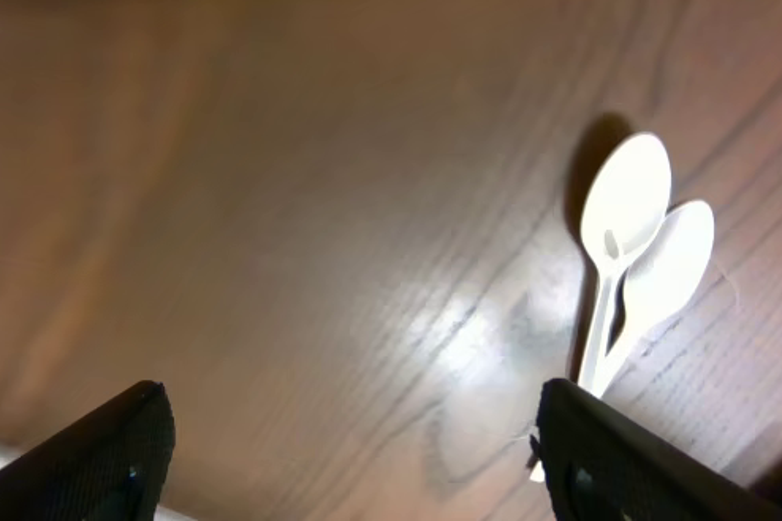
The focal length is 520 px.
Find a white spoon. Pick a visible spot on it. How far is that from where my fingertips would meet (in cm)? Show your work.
Where the fingertips would meet: at (344, 422), depth ≈ 9.5 cm
White spoon: at (668, 270), depth ≈ 24.5 cm
Ahead = object depth - fingertip depth = 24.5 - 9.5 = 15.0 cm
Right of the fingertips ≈ 15.6 cm
Down from the fingertips ≈ -1.7 cm
Straight-line distance = sqrt(ahead^2 + right^2 + down^2) = sqrt(15.0^2 + 15.6^2 + (-1.7)^2) = 21.7 cm
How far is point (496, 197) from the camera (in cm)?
23.7
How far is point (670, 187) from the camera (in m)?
0.236
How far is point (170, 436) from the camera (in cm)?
9.8
